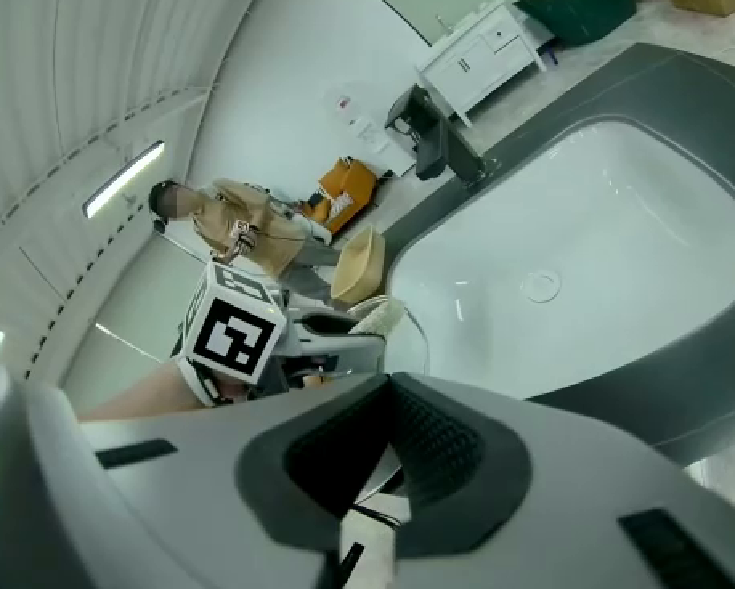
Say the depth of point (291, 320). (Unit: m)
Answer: 0.26 meters
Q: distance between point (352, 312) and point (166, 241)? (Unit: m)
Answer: 4.64 meters
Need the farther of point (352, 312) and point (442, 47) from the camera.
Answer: point (442, 47)
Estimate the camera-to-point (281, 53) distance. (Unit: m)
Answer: 1.91 meters
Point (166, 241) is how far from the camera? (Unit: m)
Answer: 3.48 meters
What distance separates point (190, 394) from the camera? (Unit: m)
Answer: 0.21 meters
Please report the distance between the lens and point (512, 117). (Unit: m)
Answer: 1.46 meters
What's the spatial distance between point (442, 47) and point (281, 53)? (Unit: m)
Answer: 1.85 meters
